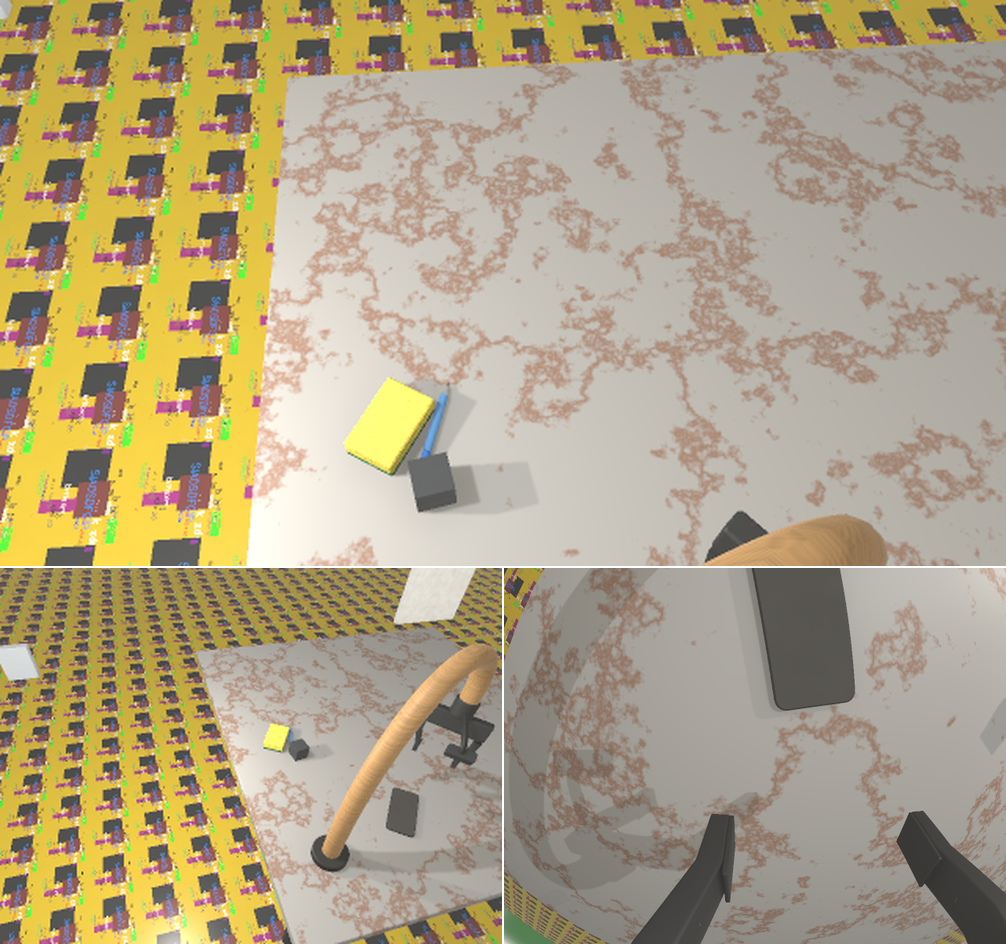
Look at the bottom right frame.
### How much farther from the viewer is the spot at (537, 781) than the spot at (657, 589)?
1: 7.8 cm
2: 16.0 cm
1

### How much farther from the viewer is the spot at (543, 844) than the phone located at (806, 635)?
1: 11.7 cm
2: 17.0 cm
1

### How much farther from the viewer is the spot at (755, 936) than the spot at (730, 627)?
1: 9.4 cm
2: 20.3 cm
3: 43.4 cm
2

